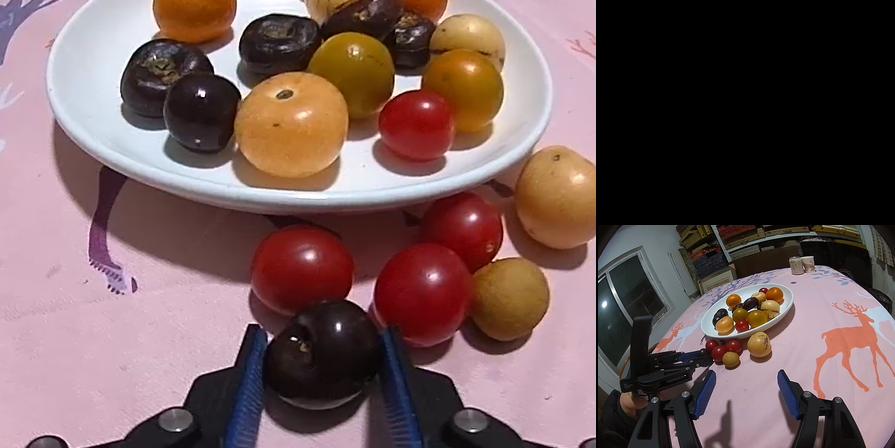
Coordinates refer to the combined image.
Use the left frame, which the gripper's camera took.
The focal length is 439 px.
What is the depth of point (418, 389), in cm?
8.9
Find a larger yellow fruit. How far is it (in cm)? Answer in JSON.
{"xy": [562, 195], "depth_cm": 14.3}
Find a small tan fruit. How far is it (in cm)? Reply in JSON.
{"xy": [511, 298], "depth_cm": 12.5}
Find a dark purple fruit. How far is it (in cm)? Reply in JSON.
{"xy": [319, 354], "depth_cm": 10.6}
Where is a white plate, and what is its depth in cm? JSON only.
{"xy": [92, 45], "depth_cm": 19.6}
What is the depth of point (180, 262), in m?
0.15
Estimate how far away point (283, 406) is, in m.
0.12
